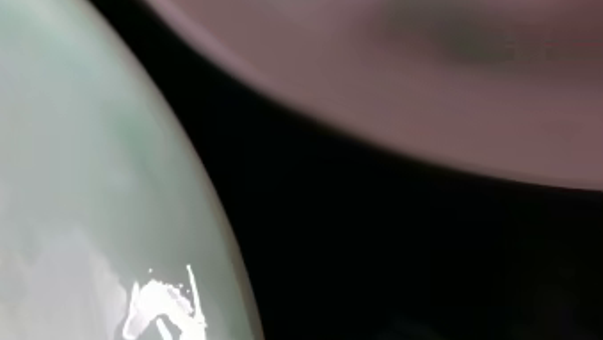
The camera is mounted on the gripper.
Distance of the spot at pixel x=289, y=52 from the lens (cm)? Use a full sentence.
The spot at pixel x=289, y=52 sits 9.8 centimetres from the camera.
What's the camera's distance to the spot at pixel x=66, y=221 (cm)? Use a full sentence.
The camera is separated from the spot at pixel x=66, y=221 by 11.5 centimetres.
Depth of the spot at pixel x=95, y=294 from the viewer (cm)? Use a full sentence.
The distance from the camera to the spot at pixel x=95, y=294 comes out to 11.7 centimetres.
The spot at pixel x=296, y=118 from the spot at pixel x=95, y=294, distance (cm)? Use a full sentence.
The vector from the spot at pixel x=296, y=118 to the spot at pixel x=95, y=294 has a length of 5.7 centimetres.
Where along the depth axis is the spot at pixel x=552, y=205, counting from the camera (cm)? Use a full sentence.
The spot at pixel x=552, y=205 lies at roughly 10.1 centimetres from the camera.
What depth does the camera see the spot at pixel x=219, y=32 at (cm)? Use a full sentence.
Looking through the camera, the spot at pixel x=219, y=32 is about 9.8 centimetres away.
